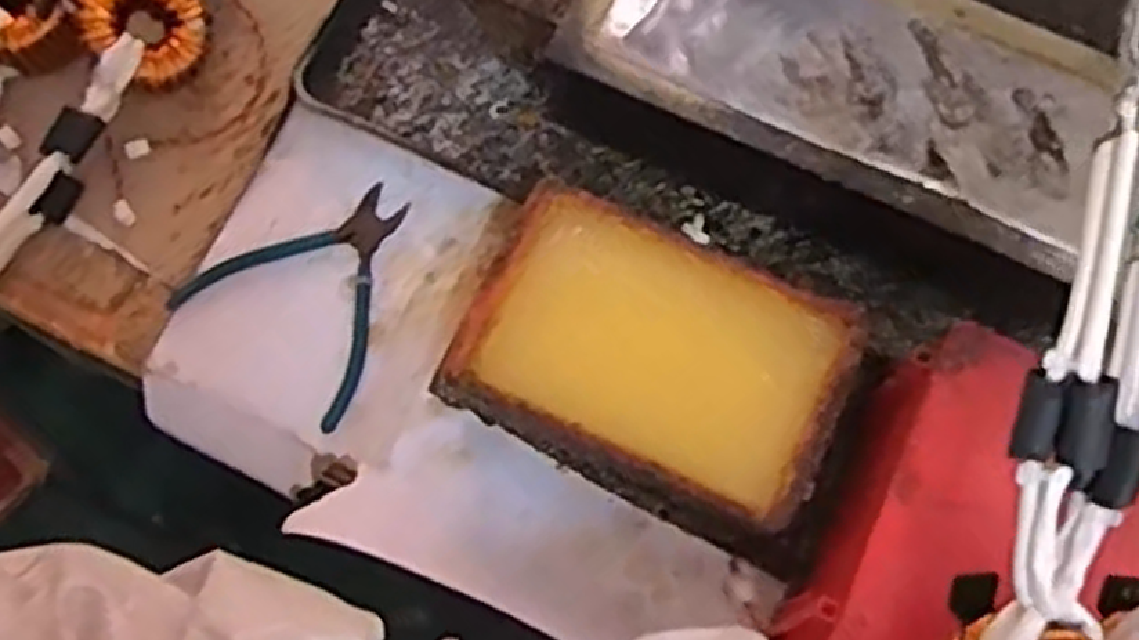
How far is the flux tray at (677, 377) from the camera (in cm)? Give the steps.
Opposite edges: (485, 280), (832, 430)
Real size ≈ 21.3 cm
Size in pixels = √((832 − 485)² + (430 − 280)²) = 378 px
Focal length ≈ 1110 px
Distance from the camera = focal length × real size / size in pixels = 1110 × 21.3 / 378 = 62.5 cm
